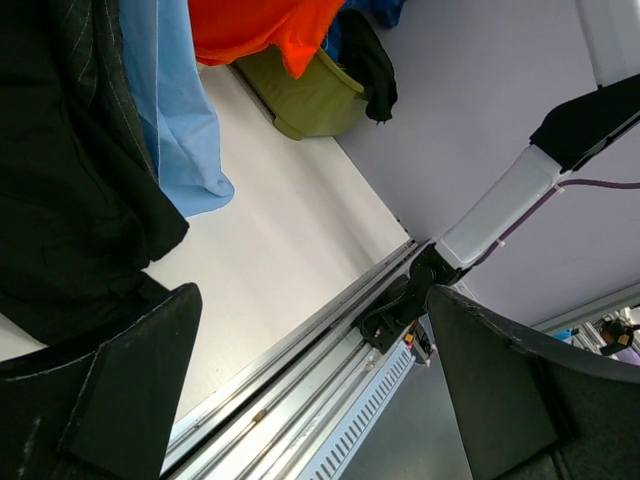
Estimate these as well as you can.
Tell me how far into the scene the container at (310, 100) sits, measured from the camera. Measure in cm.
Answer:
71.6 cm.
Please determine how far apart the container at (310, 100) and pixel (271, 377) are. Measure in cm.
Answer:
49.3 cm.
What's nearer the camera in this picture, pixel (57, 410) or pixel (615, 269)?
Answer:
Pixel (57, 410).
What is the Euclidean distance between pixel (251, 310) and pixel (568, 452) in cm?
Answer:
45.4 cm.
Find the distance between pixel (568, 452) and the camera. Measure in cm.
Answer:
7.0 cm.
